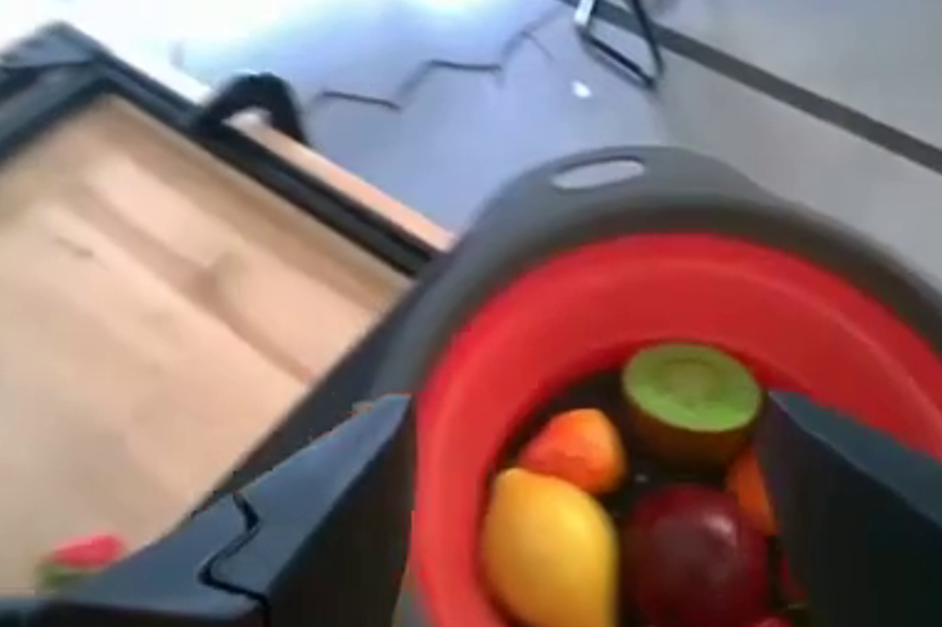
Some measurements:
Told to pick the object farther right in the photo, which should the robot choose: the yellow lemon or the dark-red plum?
the dark-red plum

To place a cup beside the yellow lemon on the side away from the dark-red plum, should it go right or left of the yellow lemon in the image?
left

